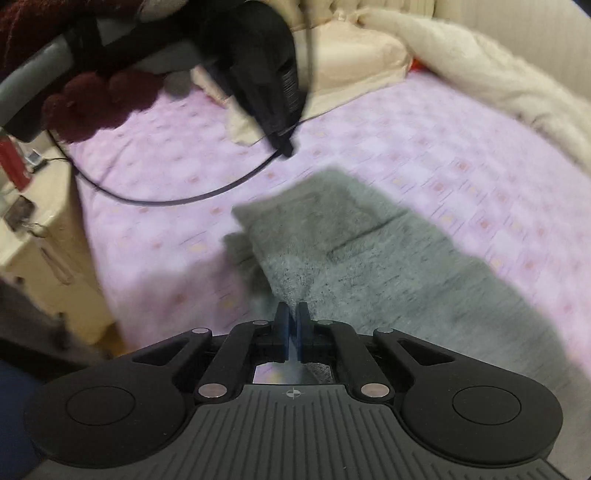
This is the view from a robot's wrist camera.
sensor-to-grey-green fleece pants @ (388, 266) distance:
25 centimetres
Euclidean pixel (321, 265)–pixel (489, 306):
15 centimetres
